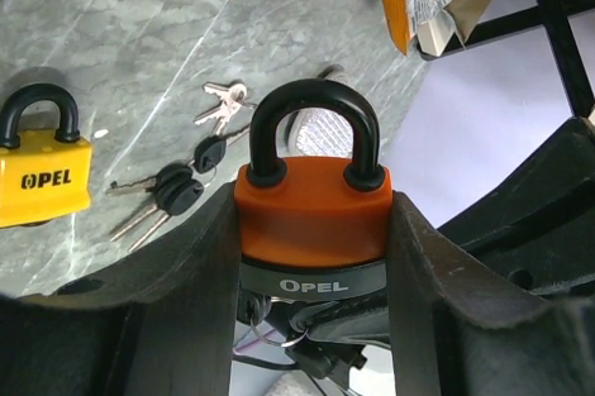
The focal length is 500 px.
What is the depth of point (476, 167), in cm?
74.2
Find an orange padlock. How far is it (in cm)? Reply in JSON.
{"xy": [313, 211], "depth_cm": 12.7}
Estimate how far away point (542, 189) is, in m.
0.18
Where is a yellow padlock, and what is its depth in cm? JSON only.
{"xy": [32, 173], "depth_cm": 21.7}
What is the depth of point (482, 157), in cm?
73.6
